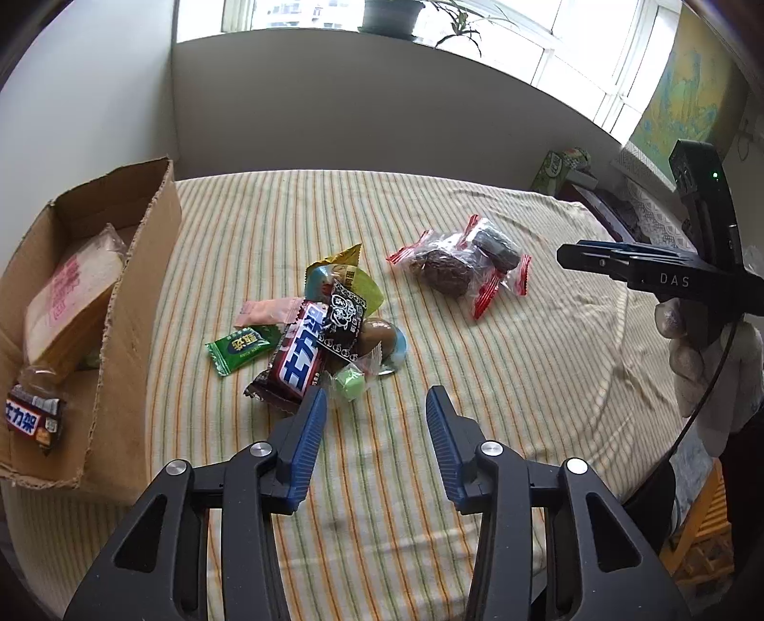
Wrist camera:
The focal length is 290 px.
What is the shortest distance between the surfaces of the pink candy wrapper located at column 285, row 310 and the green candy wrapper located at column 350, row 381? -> 4 cm
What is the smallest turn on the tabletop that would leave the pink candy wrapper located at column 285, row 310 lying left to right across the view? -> 7°
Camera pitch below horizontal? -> 51°
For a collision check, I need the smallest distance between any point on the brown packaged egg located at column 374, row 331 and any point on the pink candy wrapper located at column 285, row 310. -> 4 cm
